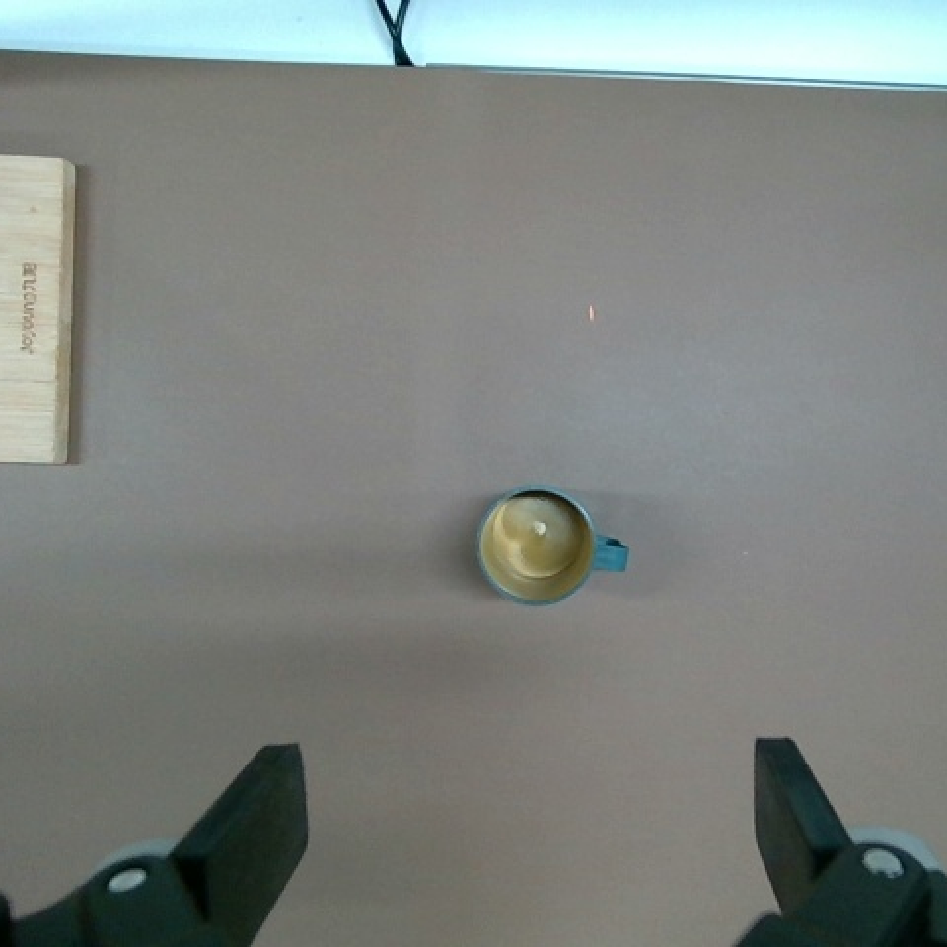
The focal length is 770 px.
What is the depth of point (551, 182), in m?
0.616
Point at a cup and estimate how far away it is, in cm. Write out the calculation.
Position in the image: (539, 543)
Edge pixels: (482, 570), (591, 519)
Size in pixels = √((591 - 482)² + (570 - 519)²) = 120 px
True size ≈ 9.3 cm
Depth = focal length × true size / size in pixels = 770 × 9.3 / 120 = 59.7 cm
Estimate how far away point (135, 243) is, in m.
0.607
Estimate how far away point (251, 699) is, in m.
0.612
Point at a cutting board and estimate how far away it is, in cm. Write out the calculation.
Position in the image: (8, 206)
Edge pixels: (9, 156), (9, 460)
Size in pixels = 460 - 156 = 304 px
True size ≈ 23.6 cm
Depth = focal length × true size / size in pixels = 770 × 23.6 / 304 = 59.8 cm
